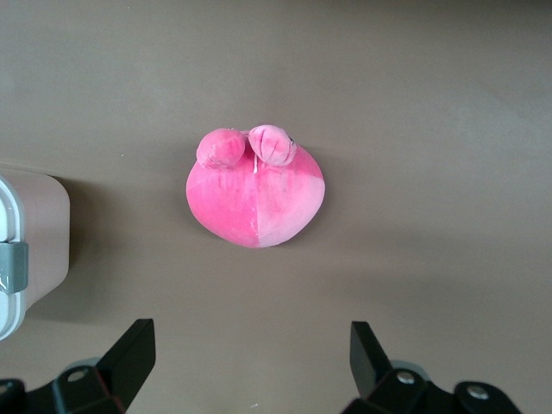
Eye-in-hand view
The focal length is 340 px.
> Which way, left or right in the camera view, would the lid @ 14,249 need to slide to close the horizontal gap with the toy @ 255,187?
Right
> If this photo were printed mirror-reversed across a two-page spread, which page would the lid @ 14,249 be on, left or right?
Right
